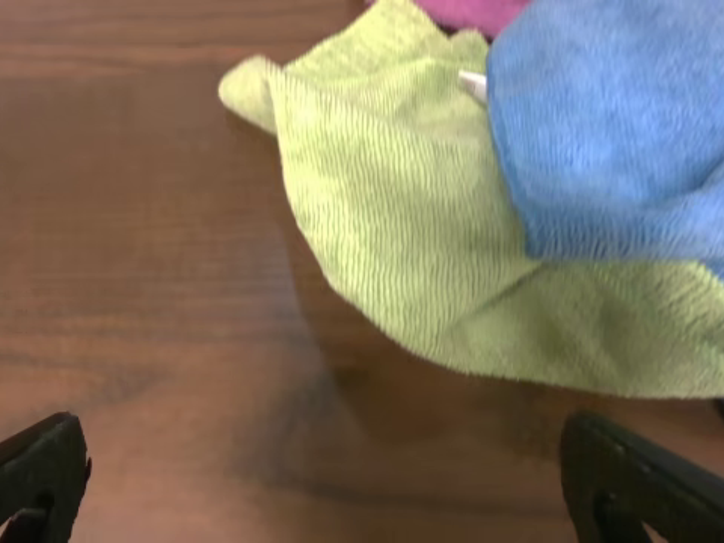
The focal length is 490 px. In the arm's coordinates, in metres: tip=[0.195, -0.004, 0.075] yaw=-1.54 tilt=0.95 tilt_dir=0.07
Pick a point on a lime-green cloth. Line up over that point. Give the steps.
Lime-green cloth: pixel (623, 329)
Spot straight below the gripper: (327, 494)
Gap right in the image ≈ 0.102 m
Gap up in the image ≈ 0.049 m
Image right, in the arm's axes = (cos(yaw), sin(yaw)) = (cos(-1.54), sin(-1.54)) = (0.031, -1.000)
Image up, in the arm's axes = (-sin(yaw), cos(yaw)) = (1.000, 0.031)
Move = gap right × image right + gap up × image up = 0.102 × (0.031, -1.000) + 0.049 × (1.000, 0.031) = (0.052, -0.100) m
Target = tip + move = (0.195, -0.004) + (0.052, -0.100) = (0.247, -0.104) m
Distance to move = √(0.052² + (-0.100)²) = 0.113 m
Already lined up (within 0.02 m)? 0.113 ≥ 0.02, so no
